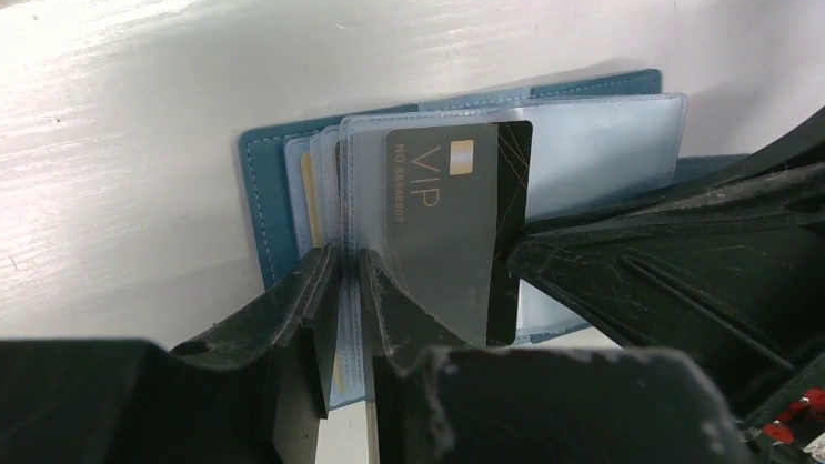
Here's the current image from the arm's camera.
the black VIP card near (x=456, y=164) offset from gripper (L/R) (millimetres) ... 35 to the right
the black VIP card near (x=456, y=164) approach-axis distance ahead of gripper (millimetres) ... 26
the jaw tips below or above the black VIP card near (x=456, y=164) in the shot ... below
